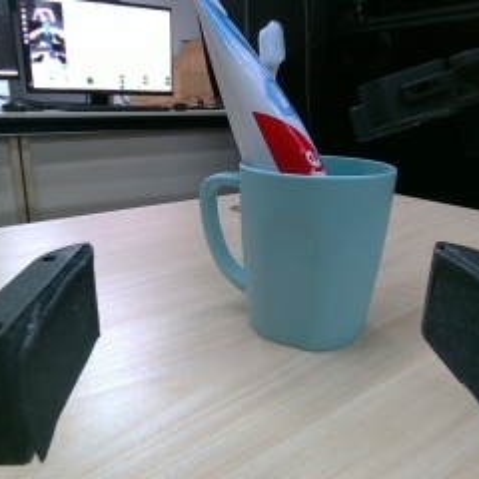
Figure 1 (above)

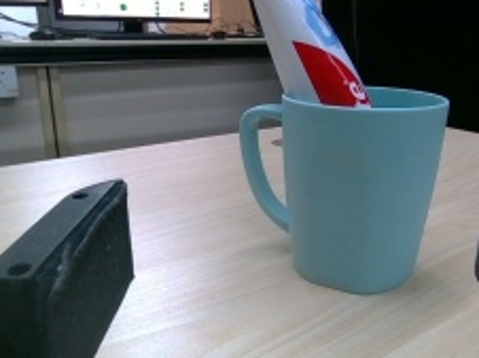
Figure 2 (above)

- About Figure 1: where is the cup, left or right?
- right
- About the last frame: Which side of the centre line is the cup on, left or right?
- right
